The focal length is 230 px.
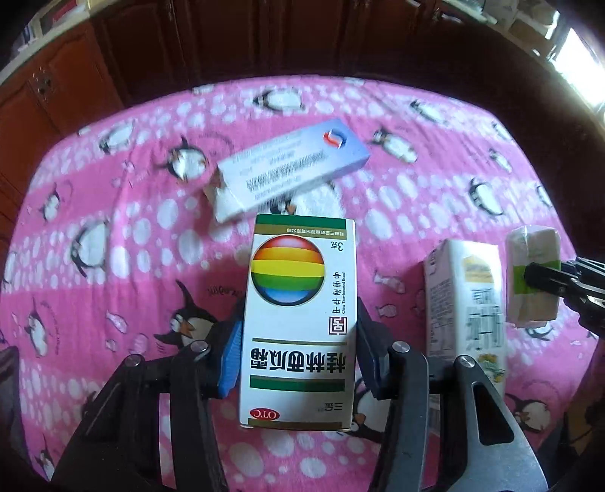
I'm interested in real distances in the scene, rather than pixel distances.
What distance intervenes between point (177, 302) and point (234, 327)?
0.06 meters

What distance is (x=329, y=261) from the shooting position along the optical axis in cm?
10.7

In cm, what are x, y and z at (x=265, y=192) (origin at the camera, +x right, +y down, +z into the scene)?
(-2.1, -3.4, 14.1)

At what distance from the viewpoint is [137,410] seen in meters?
0.04

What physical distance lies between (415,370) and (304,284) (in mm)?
59

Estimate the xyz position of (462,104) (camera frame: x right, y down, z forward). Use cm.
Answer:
(27.4, -24.1, 26.4)

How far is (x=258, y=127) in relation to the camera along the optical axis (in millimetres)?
189

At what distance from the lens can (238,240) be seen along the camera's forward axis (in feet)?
0.49

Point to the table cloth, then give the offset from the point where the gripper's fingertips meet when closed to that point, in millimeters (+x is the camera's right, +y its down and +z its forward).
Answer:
(113,234), offset (-148, -45, 11)

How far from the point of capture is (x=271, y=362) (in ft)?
0.29

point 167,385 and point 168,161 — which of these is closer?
point 167,385

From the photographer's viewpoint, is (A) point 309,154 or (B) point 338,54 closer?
(A) point 309,154

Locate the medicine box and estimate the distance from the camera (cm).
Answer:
(301, 313), 9.7 cm

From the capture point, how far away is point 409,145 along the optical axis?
0.650 ft

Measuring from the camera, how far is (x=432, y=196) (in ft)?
0.58

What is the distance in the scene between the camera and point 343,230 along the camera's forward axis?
113 millimetres

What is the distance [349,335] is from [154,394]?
0.274ft

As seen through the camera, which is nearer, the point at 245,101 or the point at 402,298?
the point at 402,298

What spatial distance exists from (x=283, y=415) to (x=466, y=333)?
10.1 cm
